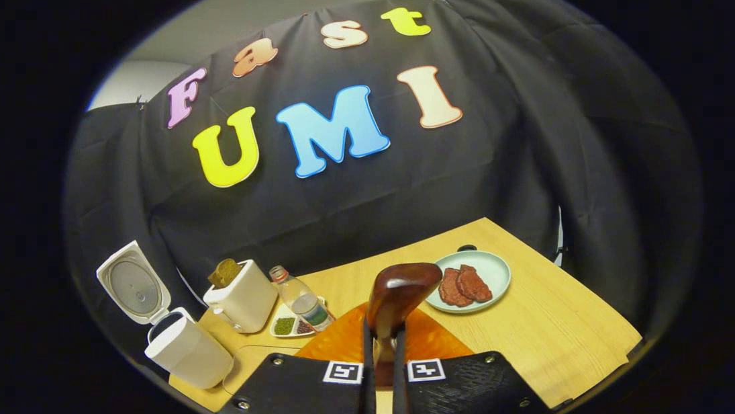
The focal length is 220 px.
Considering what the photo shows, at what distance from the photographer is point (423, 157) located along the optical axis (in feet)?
2.330

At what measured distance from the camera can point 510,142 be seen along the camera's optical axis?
23.66 inches

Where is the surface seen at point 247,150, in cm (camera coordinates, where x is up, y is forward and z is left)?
(25.1, 73.8, 47.8)

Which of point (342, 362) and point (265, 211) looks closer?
point (342, 362)

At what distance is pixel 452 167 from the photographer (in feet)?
2.308

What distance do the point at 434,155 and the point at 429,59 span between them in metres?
0.455

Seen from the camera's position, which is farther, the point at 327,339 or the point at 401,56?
the point at 401,56

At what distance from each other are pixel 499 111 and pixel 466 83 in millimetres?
177

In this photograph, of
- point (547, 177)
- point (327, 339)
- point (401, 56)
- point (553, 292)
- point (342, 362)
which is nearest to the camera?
point (342, 362)

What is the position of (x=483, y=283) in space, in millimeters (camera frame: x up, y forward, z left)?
(-179, 374, -236)

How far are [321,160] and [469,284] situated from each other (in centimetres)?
63.6

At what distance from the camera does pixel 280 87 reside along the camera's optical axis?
2.237 feet

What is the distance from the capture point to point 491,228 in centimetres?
59.6

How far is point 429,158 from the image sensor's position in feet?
2.324

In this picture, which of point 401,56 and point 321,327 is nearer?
point 321,327

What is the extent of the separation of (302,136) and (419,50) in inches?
23.79

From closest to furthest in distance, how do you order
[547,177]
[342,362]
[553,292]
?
[342,362] < [553,292] < [547,177]

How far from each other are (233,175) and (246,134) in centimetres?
19.6

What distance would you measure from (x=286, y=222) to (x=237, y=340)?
0.536 meters

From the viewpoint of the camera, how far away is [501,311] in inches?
11.95

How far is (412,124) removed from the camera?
690 mm

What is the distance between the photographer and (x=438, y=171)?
2.343 ft

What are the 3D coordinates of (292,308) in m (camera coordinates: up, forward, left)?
(-0.219, 0.357, 0.146)
